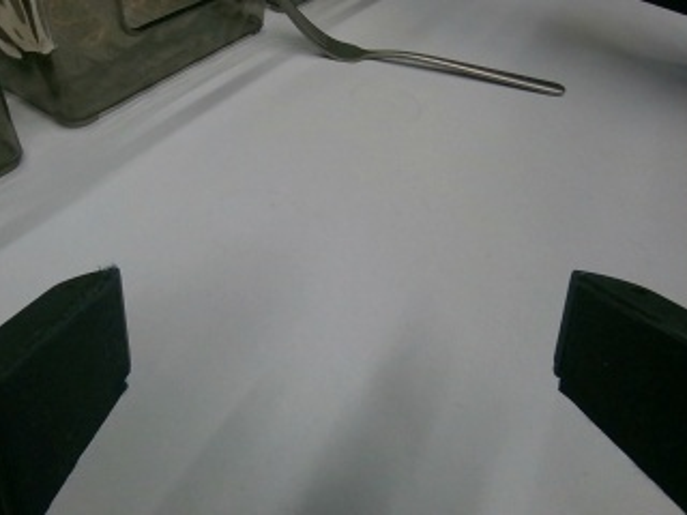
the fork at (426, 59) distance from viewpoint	30 cm
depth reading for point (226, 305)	16 cm
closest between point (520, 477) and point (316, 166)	Point (520, 477)
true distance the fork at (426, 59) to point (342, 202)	15 cm
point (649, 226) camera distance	24 cm
